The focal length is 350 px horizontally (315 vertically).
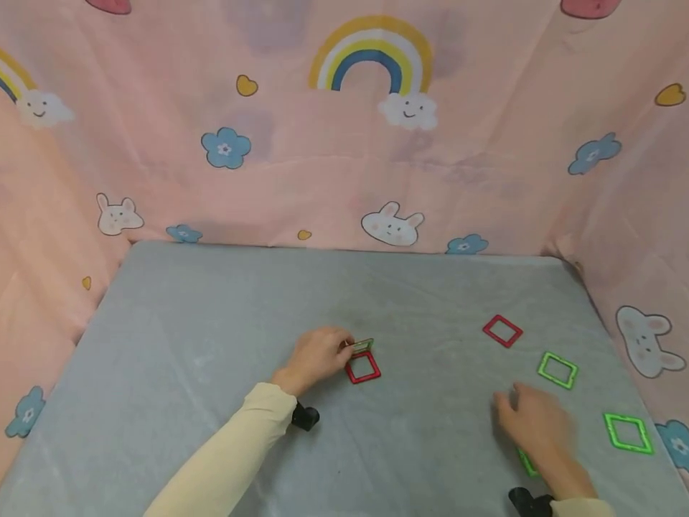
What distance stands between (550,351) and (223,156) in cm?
70.6

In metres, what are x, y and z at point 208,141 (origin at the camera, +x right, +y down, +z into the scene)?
(-0.235, -0.225, 0.575)

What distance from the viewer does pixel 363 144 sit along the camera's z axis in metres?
0.622

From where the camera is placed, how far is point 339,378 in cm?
61.8

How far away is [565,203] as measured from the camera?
70.8 centimetres

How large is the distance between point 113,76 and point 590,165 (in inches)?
31.66

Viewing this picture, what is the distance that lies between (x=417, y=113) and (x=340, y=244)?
0.338 meters

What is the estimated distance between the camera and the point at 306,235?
30.65 inches

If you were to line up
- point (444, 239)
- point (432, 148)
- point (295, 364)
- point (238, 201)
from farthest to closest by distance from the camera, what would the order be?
point (444, 239), point (238, 201), point (432, 148), point (295, 364)

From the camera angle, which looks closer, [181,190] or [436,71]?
[436,71]

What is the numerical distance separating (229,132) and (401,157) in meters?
0.307

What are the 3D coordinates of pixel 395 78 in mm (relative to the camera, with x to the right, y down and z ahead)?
(74, -295, 526)

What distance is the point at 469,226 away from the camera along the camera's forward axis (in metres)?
0.759

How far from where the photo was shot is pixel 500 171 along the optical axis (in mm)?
658

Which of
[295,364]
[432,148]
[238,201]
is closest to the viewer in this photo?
[295,364]

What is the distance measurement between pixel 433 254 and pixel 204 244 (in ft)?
1.769

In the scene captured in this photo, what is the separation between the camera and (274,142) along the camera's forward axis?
609mm

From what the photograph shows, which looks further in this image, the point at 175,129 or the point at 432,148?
the point at 432,148

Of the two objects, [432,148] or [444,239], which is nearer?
[432,148]

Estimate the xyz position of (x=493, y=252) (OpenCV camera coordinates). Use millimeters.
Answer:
(327, -14, 813)

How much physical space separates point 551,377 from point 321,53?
2.289ft

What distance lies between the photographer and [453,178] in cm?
67.1

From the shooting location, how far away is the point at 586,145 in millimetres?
613
